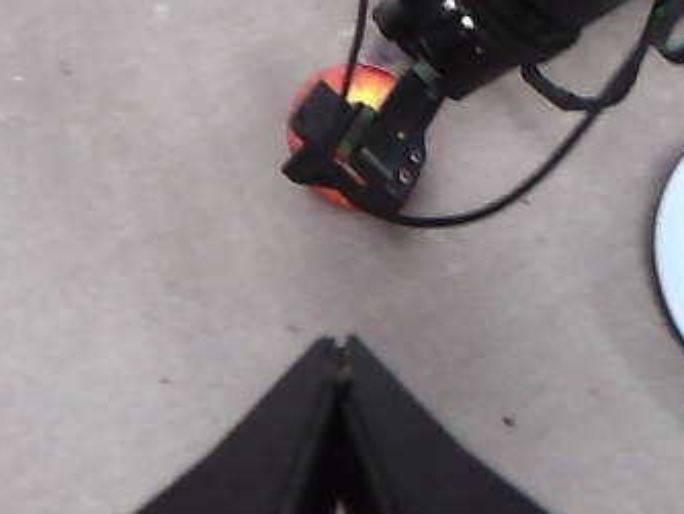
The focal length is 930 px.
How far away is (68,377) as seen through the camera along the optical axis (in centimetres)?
51.6

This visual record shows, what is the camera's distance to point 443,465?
0.093 meters

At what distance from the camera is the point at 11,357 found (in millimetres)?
529

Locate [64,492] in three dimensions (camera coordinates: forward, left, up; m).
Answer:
(0.486, 0.141, -0.119)

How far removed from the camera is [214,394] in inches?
19.44

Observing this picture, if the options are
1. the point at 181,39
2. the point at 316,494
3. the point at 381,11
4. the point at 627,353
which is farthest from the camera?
the point at 181,39

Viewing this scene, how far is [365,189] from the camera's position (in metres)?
0.426

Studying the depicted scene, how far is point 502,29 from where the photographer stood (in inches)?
13.57

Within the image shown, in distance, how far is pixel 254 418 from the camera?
0.345 feet

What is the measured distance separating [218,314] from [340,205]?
0.301 feet

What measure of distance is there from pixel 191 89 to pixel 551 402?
0.986ft

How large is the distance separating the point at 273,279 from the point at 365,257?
53 mm

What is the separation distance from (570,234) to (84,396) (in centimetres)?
27.3

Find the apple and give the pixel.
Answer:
[375, 84]

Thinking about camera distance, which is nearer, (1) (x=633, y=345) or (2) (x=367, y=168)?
(2) (x=367, y=168)

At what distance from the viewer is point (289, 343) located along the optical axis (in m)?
0.498

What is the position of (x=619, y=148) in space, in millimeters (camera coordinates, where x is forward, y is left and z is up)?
(508, -152, 60)

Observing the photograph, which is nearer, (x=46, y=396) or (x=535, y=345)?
(x=535, y=345)
